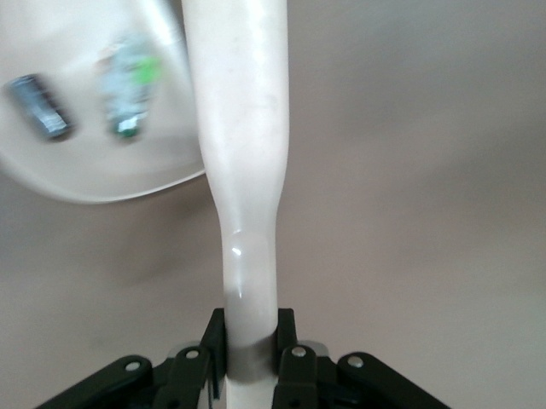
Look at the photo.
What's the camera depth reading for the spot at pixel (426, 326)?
377 mm

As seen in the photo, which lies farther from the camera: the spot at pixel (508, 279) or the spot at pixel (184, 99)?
the spot at pixel (508, 279)

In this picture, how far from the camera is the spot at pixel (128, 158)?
318 mm

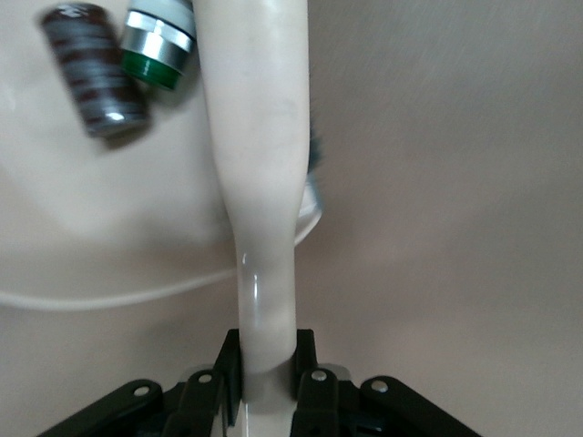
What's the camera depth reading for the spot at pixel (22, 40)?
174 mm

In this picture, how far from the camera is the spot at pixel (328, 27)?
164 mm

